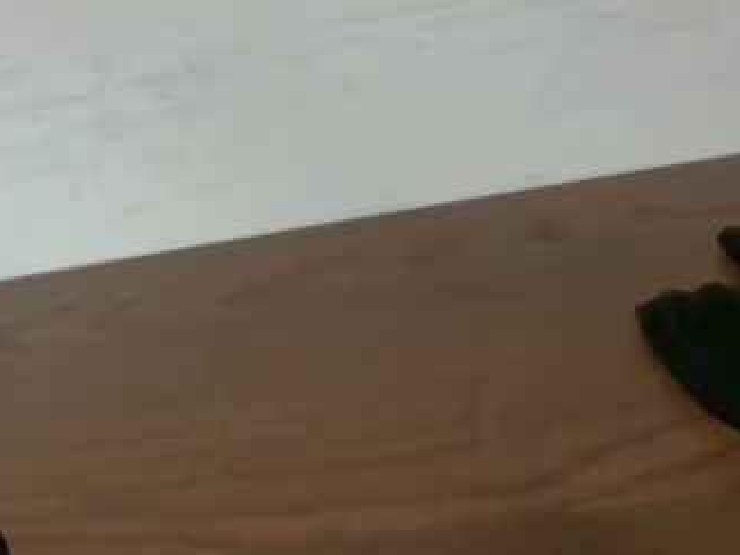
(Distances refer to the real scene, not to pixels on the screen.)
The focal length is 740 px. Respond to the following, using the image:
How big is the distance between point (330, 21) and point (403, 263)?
0.187m

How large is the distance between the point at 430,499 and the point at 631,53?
39.3 cm

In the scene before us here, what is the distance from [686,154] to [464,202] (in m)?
0.180

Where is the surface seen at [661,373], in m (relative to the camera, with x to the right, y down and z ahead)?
(0.148, 0.049, 0.373)

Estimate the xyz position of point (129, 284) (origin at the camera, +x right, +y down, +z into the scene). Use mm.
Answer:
(-194, 6, 600)

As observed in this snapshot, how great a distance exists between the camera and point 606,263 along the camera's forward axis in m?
0.480

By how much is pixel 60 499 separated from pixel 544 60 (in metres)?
0.445

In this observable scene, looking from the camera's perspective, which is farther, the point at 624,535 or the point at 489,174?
the point at 489,174

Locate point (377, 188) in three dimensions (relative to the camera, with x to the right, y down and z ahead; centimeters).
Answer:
(0.7, -7.2, 61.3)

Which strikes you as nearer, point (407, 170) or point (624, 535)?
point (624, 535)

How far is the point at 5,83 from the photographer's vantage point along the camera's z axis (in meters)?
0.578

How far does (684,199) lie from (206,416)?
37.0 centimetres

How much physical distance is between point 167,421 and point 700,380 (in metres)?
0.285

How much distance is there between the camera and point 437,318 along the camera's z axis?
1.518 feet

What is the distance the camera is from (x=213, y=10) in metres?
0.551

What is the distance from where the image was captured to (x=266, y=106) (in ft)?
1.915

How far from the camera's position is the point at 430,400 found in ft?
1.285

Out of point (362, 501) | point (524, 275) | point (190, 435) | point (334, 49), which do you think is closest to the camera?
point (362, 501)

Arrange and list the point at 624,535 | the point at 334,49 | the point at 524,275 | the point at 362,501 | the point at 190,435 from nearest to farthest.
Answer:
the point at 624,535 < the point at 362,501 < the point at 190,435 < the point at 524,275 < the point at 334,49

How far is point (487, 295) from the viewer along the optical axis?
474mm

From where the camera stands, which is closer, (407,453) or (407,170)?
(407,453)

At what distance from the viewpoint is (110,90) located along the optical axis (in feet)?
1.902

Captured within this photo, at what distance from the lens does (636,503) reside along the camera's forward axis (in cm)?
30.2
